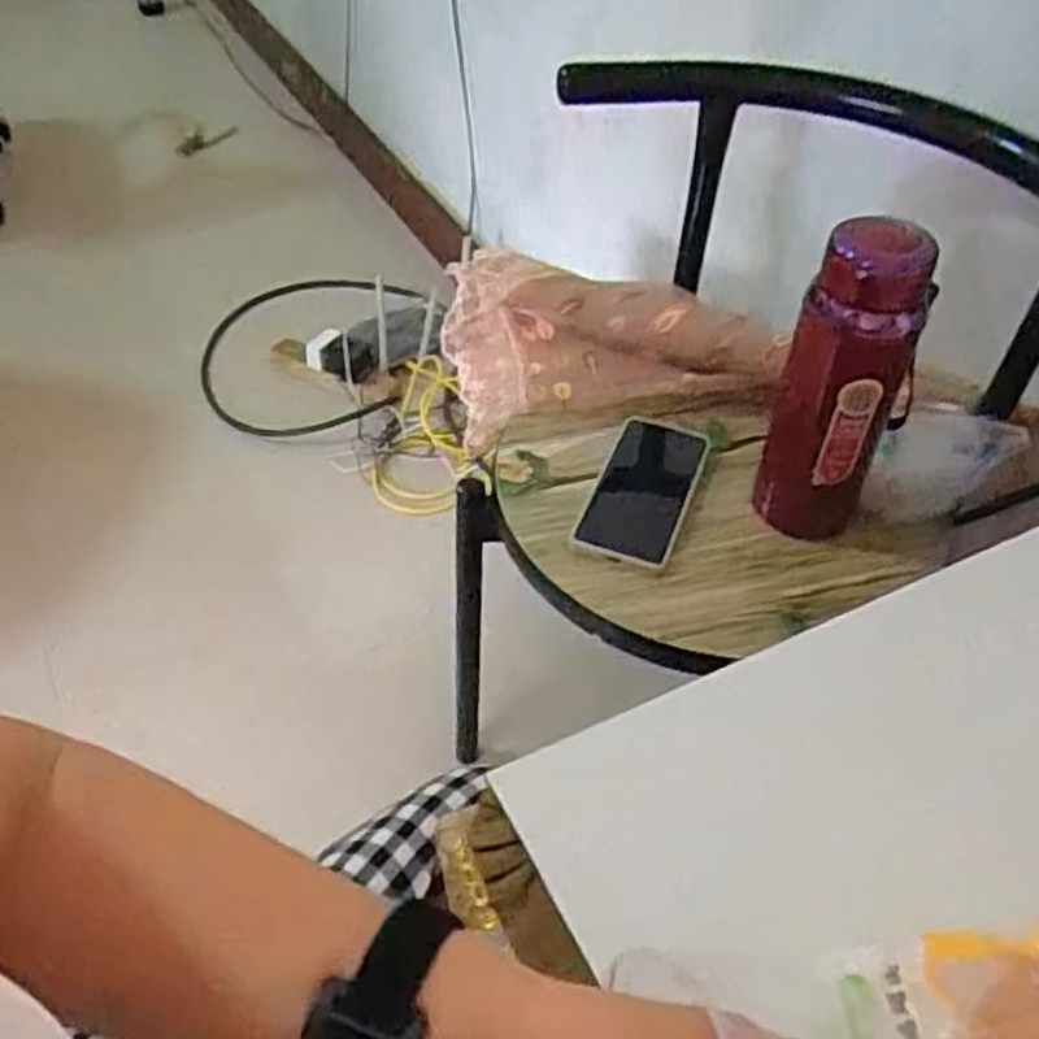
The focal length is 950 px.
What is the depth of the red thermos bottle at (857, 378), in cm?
67.5
